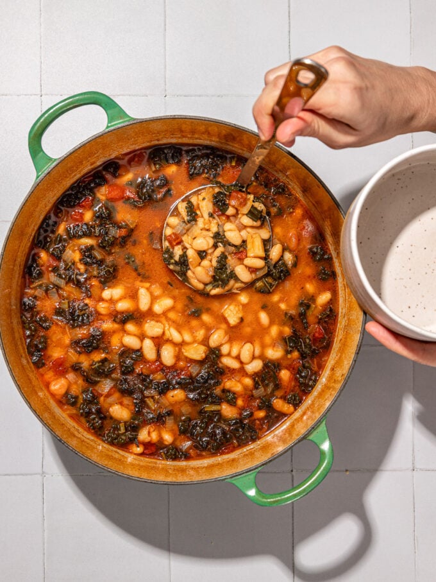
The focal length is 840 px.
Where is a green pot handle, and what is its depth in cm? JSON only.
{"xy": [62, 109], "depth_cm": 69.1}
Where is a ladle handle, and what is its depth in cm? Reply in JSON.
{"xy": [287, 107], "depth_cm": 60.8}
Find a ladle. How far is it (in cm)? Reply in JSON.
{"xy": [281, 110], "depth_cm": 60.5}
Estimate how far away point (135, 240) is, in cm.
74.5
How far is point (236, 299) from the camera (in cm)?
75.2
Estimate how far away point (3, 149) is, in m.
0.79
